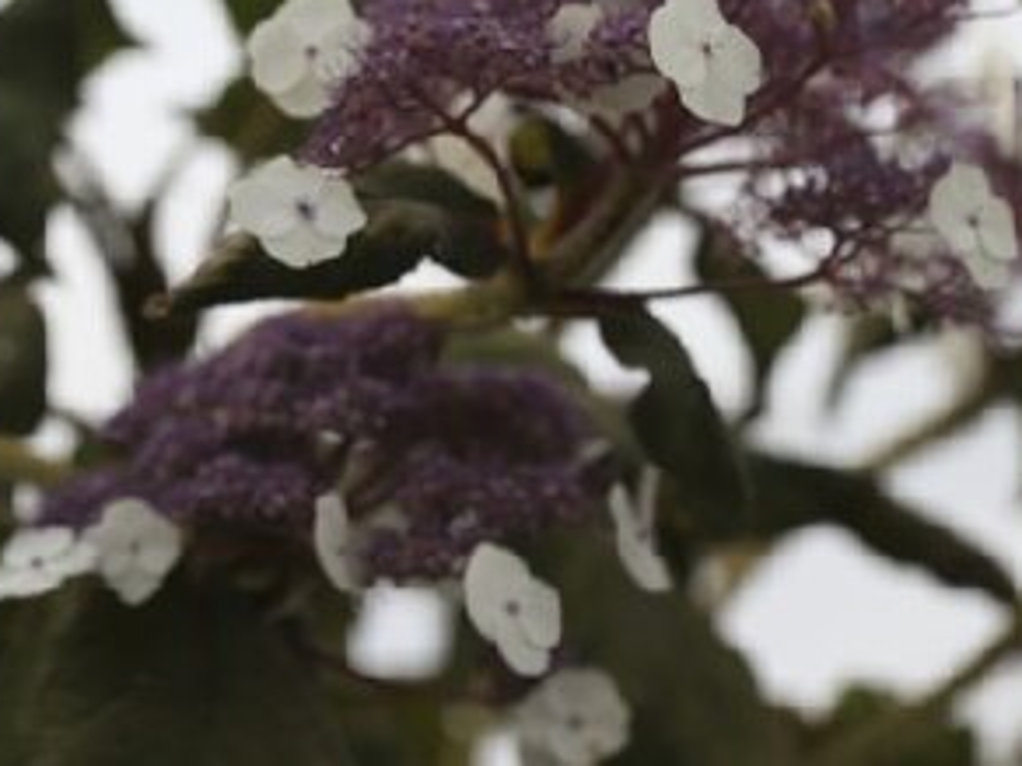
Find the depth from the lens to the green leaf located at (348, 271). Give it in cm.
Roughly 89.2 cm from the viewpoint.
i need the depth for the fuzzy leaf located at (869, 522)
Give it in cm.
Approximately 111.8 cm.
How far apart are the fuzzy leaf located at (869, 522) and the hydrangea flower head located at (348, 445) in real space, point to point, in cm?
My estimate is 20.9 cm.
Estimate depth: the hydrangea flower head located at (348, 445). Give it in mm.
The camera is 948 mm from the hydrangea flower head located at (348, 445).
